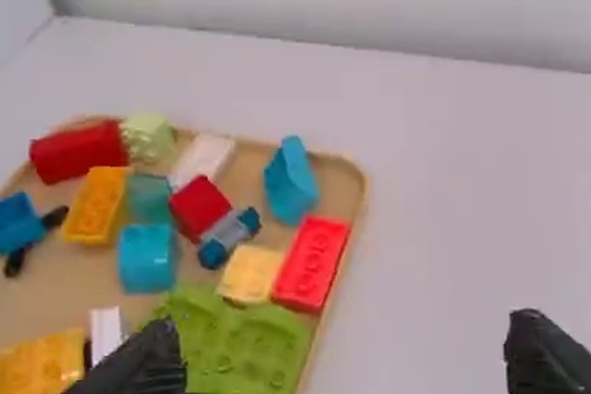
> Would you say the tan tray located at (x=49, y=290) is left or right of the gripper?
left
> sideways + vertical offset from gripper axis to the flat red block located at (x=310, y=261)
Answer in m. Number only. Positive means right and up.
-0.021, -0.170
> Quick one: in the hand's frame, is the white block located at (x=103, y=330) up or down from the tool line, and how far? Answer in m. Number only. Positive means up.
-0.165
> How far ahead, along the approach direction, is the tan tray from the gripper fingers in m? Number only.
0.230
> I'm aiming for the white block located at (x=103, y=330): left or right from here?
left
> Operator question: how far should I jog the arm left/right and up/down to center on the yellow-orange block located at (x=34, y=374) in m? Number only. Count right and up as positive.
-0.166, -0.185
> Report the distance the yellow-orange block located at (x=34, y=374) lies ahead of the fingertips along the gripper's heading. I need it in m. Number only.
0.157
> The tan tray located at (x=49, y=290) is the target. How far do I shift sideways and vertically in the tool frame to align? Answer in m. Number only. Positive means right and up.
-0.192, -0.192
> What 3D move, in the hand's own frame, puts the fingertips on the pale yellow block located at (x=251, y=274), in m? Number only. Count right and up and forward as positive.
-0.057, -0.168, 0.220
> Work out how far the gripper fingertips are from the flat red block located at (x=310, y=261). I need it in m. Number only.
0.290
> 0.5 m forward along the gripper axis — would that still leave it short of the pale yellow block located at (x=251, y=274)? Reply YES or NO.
NO
